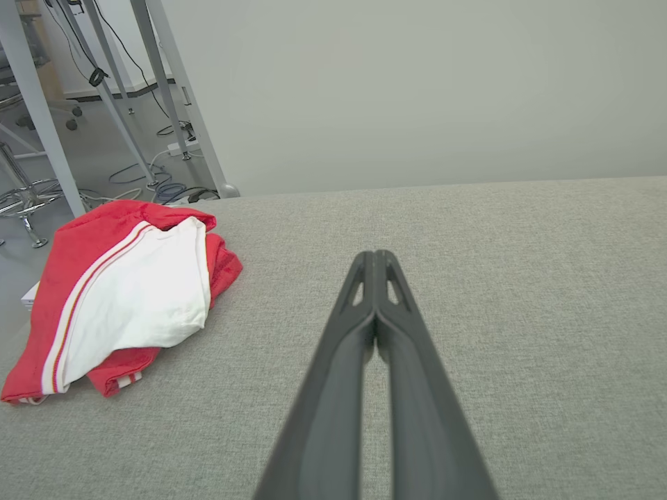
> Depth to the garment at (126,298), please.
27.2 cm
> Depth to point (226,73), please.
61.4 cm
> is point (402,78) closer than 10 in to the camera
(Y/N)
N
